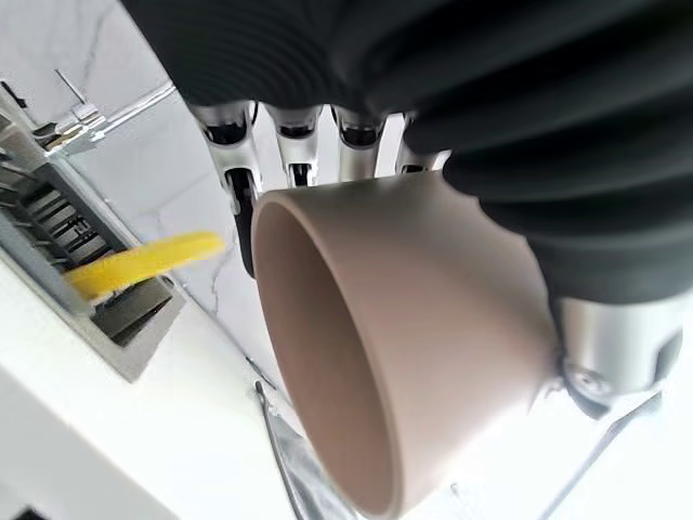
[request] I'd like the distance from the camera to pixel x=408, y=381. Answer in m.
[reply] Depth: 0.074m.
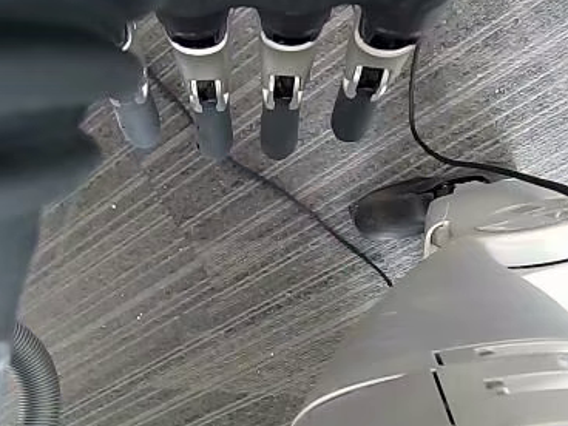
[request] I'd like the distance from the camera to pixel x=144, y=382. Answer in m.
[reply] Depth: 0.780m.
